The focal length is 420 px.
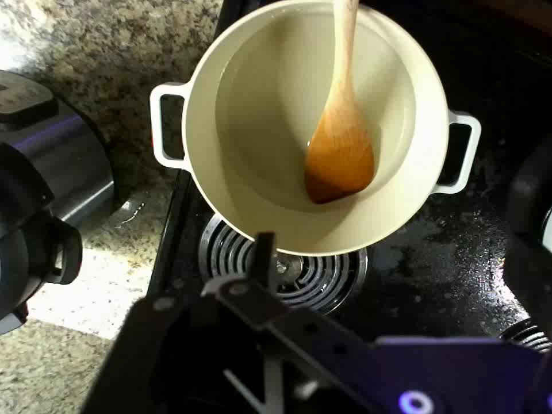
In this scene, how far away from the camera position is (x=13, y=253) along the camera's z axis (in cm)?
38.8

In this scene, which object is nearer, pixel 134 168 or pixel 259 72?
pixel 259 72

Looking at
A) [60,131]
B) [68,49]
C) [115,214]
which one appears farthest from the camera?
[115,214]

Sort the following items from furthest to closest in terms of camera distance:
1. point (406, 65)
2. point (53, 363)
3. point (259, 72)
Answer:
point (53, 363), point (259, 72), point (406, 65)

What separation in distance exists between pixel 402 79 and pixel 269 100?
14.8 centimetres

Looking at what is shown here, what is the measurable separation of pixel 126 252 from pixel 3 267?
28.1 cm

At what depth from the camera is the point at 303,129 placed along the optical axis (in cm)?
50.0

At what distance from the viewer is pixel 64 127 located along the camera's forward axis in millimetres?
505

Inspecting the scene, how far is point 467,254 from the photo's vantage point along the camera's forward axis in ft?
1.838

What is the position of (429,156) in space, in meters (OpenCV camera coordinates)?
(0.153, -0.051, 0.408)

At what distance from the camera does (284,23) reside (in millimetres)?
429

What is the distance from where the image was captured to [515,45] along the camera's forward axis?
1.449 feet

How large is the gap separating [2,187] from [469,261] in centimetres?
53.4

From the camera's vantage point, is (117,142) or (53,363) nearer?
(117,142)

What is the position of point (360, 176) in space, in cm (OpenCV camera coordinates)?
(10.0, -3.6, 49.1)

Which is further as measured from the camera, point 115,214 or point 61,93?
point 115,214

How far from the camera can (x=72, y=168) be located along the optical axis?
0.501 metres

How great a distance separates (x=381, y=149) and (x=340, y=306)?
0.808 feet

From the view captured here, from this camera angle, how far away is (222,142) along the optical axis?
47.3cm

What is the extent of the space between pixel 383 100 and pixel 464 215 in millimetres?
198

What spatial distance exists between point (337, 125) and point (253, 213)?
135mm

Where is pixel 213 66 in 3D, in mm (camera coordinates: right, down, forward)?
(-57, -130, 396)

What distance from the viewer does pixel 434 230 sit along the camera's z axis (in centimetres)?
54.8
